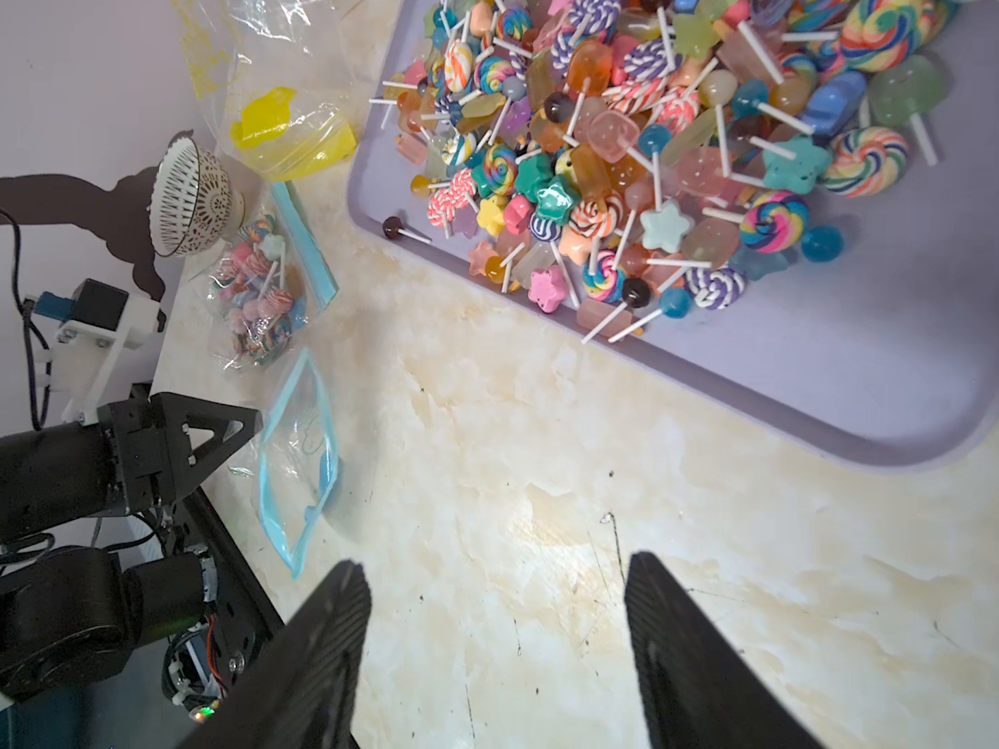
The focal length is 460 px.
the lavender tray located at (921, 370) forward distance from tips along the gripper's axis (mm) = 85
the lavender tray located at (921, 370) L/R of the jaws = right
